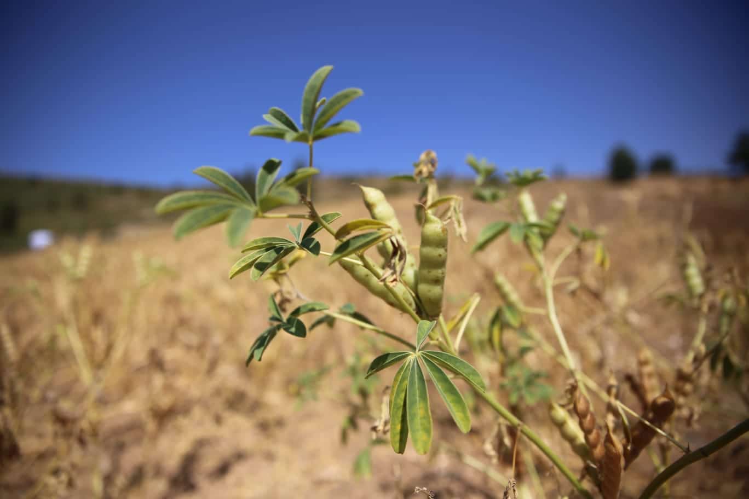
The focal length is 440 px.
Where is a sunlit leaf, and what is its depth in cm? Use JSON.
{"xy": [419, 410], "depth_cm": 25.9}
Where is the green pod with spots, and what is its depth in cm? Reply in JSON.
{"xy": [432, 265], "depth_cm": 27.3}
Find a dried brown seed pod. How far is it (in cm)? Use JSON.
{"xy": [645, 431], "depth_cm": 31.6}
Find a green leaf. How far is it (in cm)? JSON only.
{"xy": [400, 407], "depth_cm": 26.5}
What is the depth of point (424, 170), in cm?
32.7
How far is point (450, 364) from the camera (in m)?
0.26
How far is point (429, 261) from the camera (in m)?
0.27
